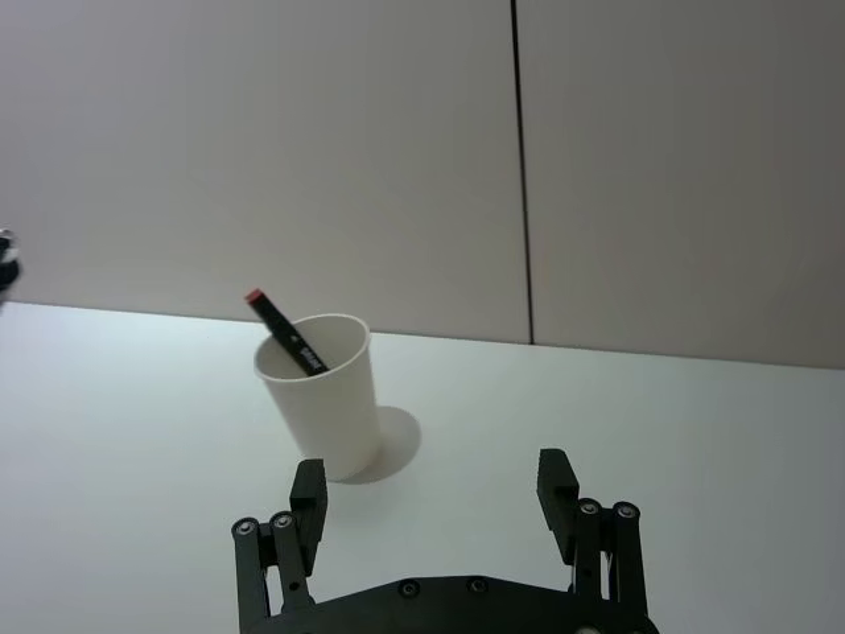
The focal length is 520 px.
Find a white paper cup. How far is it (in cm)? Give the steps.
Location: (326, 403)
Opposite edges: (285, 420), (371, 372)
Span in the image = sqrt((371 - 285)^2 + (420 - 372)^2) = 98 px
Real span ≈ 7.3 cm
Distance from the camera = focal length * real span / span in the image = 520 * 7.3 / 98 = 38.7 cm
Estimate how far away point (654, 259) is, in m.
0.441
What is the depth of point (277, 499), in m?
0.421
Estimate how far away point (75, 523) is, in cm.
44.3
